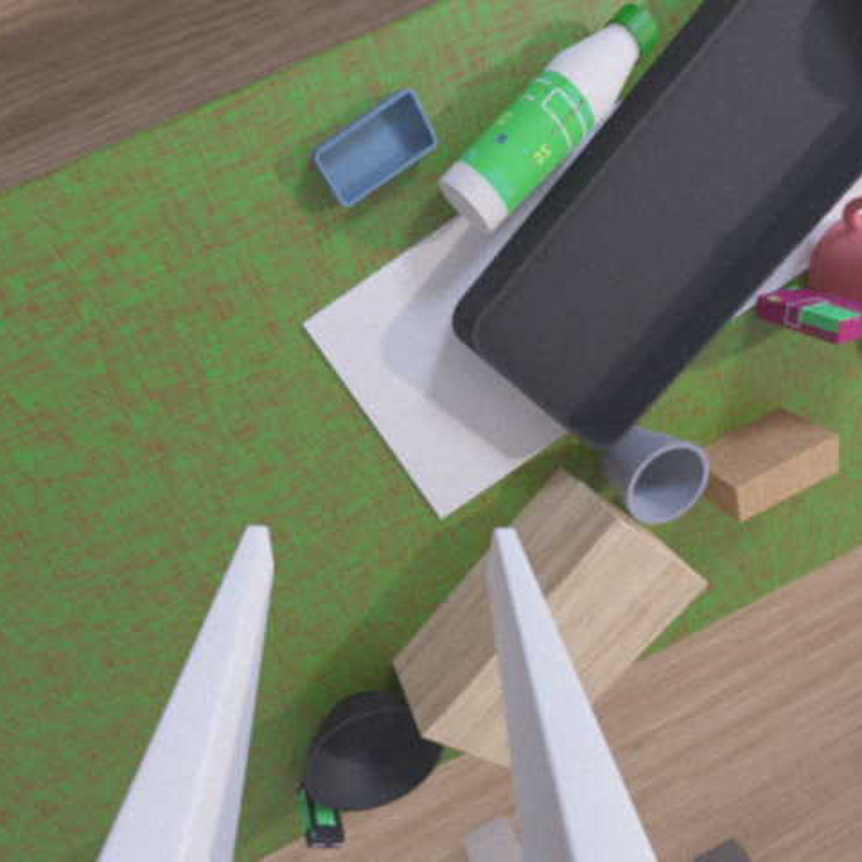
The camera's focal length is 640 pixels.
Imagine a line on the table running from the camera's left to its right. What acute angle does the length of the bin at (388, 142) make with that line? roughly 29°
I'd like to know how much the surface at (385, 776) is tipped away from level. roughly 60°
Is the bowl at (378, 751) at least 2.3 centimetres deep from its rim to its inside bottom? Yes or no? yes
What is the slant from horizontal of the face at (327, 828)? roughly 89°
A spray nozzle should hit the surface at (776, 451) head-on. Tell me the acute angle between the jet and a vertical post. roughly 90°
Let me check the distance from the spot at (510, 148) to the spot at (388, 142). roughly 7.5 centimetres
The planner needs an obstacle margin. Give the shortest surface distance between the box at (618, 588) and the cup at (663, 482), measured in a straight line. roughly 0.6 centimetres
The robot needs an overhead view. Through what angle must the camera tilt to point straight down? roughly 32°
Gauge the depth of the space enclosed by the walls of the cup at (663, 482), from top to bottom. roughly 5.4 centimetres
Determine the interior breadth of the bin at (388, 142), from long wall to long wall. roughly 3.2 centimetres
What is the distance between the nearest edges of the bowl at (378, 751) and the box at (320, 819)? roughly 2.0 centimetres
